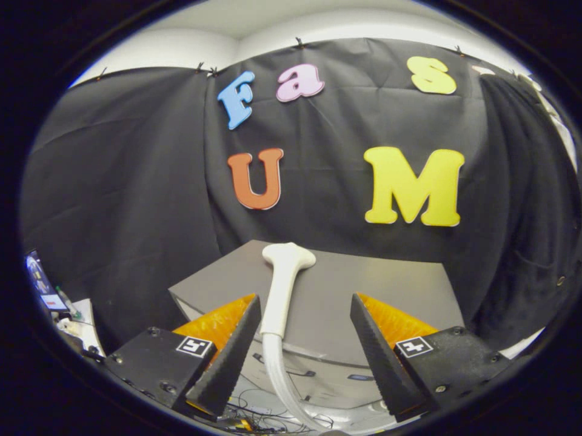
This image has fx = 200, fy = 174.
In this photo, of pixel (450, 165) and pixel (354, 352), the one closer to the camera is pixel (354, 352).
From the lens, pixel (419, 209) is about 57.2 centimeters away.
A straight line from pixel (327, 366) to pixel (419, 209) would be 62.2 centimeters long.
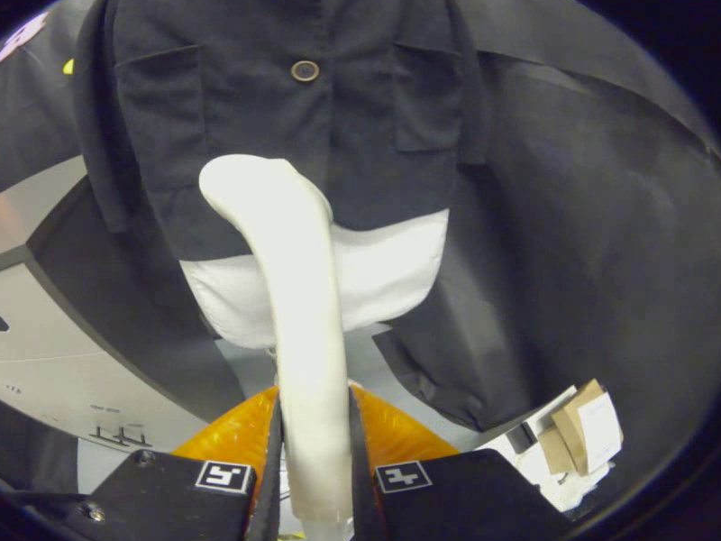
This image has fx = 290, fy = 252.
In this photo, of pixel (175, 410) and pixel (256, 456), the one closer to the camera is pixel (256, 456).
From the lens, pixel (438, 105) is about 25.3 centimeters away.
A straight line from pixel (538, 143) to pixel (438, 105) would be 33.0 centimeters long.
